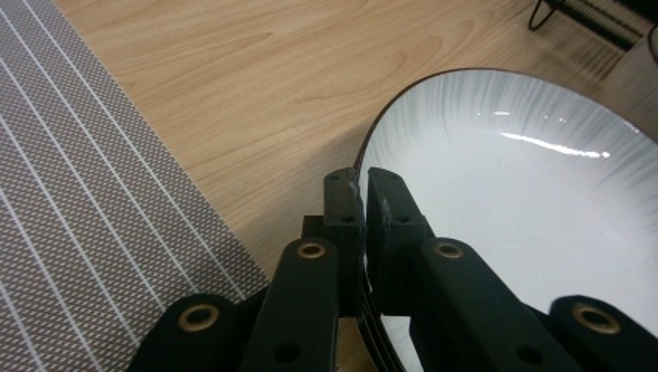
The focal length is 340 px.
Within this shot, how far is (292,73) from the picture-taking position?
0.682ft

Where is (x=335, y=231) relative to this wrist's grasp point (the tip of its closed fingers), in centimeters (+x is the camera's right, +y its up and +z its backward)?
(-0.8, -0.3, 3.4)

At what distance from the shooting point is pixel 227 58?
0.20 m

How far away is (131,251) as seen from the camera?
13.5 cm

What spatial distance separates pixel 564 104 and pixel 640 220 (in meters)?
0.07

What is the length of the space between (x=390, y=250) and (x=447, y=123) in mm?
122

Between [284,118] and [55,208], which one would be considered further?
[284,118]

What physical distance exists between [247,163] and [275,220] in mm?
34

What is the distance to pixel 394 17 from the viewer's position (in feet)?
0.86

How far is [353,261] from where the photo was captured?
0.264 ft

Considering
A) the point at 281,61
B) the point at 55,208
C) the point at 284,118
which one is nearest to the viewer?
the point at 55,208

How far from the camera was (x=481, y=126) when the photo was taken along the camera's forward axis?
0.607 feet

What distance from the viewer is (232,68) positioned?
200 mm

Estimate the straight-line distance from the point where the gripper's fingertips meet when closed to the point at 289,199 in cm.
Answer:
5.7

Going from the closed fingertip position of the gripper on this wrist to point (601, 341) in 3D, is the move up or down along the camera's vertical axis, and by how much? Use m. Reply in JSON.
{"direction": "down", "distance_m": 0.016}

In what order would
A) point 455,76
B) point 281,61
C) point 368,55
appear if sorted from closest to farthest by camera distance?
point 455,76 → point 281,61 → point 368,55

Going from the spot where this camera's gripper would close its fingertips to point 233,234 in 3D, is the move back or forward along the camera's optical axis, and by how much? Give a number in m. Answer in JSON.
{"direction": "forward", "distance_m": 0.034}

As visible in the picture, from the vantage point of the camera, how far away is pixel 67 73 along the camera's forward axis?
0.17 meters

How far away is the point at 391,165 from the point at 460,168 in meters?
0.04

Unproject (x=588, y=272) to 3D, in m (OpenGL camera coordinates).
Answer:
(0.130, -0.043, -0.167)

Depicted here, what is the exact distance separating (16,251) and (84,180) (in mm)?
36

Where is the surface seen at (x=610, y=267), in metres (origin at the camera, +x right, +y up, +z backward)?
(0.143, -0.041, -0.170)

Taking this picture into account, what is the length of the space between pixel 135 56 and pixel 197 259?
12.8 centimetres

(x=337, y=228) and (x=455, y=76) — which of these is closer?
(x=337, y=228)

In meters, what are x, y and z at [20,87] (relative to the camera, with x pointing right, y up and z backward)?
(-0.151, 0.049, -0.164)

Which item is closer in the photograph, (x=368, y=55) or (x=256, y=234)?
(x=256, y=234)

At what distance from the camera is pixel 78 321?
4.70 inches
